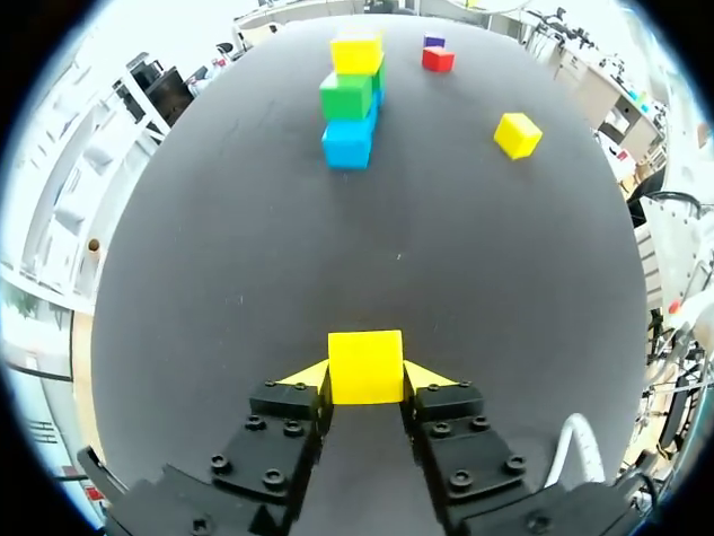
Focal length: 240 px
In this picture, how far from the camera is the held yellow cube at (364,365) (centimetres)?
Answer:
9.6cm
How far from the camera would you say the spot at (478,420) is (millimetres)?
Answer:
58mm
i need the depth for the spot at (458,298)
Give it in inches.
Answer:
5.3in
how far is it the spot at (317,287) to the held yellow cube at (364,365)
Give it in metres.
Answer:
0.064m
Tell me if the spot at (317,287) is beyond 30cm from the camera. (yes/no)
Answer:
no
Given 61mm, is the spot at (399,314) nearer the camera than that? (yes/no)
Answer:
no
